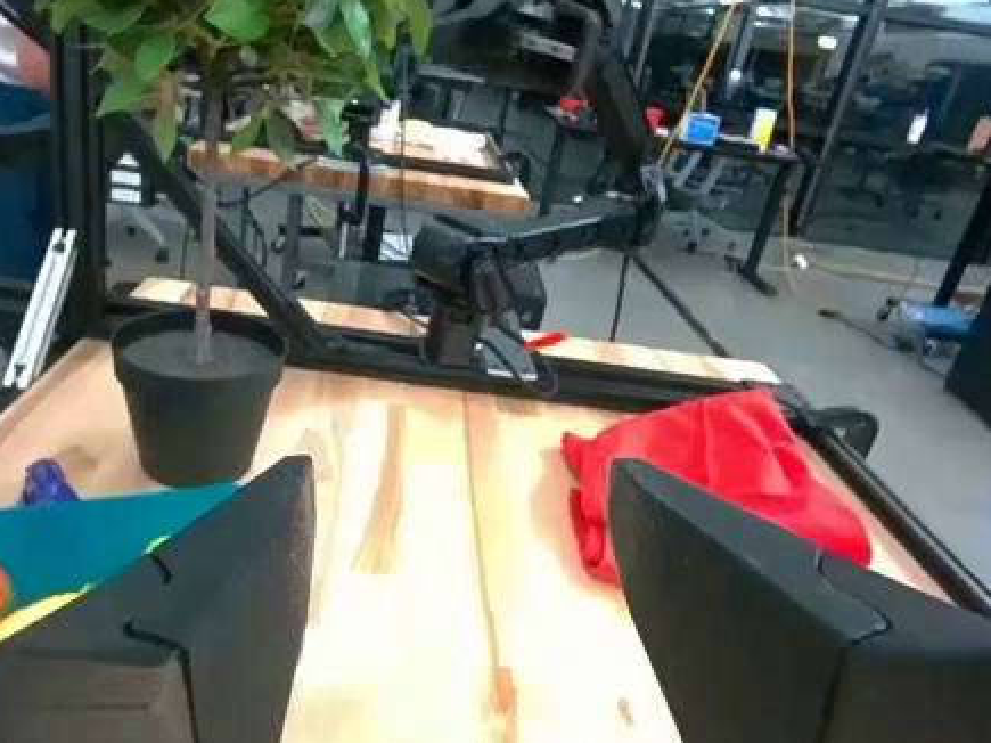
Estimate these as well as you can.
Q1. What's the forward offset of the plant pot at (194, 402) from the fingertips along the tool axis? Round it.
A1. 13 inches ahead.

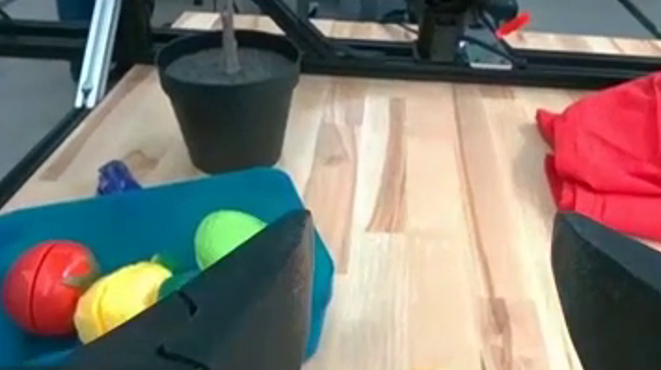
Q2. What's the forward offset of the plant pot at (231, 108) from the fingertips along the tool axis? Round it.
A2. 14 inches ahead.

